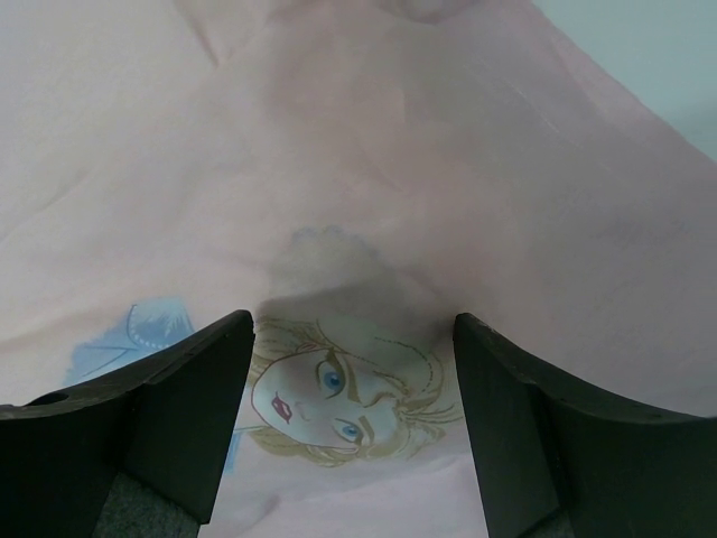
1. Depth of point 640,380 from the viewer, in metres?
0.216 metres.
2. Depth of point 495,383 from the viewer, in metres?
0.102 metres.
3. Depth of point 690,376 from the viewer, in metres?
0.212 metres.
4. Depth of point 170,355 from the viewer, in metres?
0.101 metres.
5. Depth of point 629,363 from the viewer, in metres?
0.217 metres.
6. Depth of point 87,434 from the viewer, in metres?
0.064 metres.
